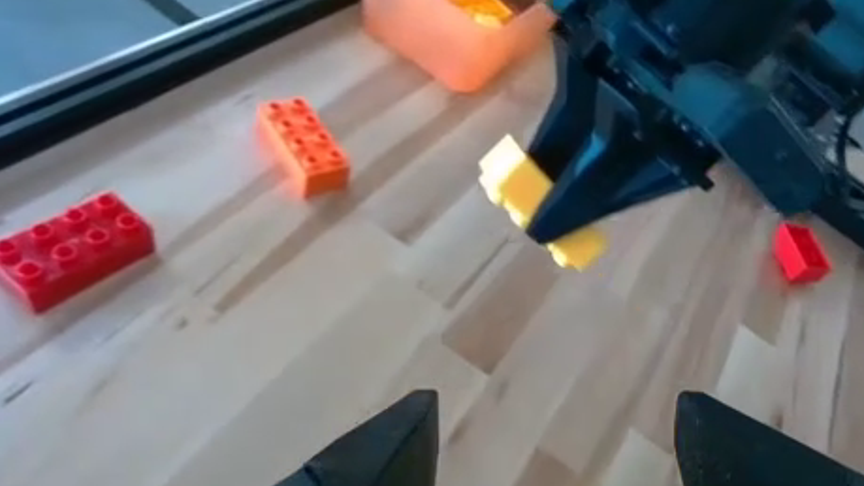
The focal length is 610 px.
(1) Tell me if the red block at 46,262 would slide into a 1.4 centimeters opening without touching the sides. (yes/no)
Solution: No.
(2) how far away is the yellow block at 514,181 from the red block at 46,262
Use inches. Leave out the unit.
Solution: 8.8
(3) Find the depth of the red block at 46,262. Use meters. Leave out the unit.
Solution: 0.281
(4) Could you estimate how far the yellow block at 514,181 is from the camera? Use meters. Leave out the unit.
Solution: 0.245
